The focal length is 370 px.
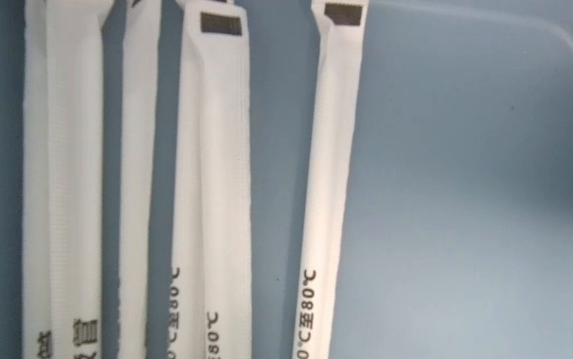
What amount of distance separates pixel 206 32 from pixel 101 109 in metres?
0.031

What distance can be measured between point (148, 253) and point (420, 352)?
0.260 ft

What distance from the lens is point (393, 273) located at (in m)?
0.103

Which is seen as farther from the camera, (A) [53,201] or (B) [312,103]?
(B) [312,103]

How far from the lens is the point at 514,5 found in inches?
4.49

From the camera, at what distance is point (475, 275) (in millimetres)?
107

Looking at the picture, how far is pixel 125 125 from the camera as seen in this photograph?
94 millimetres

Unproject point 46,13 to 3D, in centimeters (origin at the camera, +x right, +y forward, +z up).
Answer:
(-5.4, 9.0, 3.4)

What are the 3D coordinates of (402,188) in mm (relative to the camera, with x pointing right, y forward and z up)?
(33, 107, -3)

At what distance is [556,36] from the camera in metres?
0.121

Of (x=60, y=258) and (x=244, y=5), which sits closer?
(x=60, y=258)

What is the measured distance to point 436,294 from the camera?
104 millimetres

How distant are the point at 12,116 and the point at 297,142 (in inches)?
2.68

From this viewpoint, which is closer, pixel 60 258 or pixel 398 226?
pixel 60 258

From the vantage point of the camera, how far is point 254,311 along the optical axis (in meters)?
0.094

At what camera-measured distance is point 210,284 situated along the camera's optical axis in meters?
0.090

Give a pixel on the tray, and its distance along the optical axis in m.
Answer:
(482, 238), 0.110 m

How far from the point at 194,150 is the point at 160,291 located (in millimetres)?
34
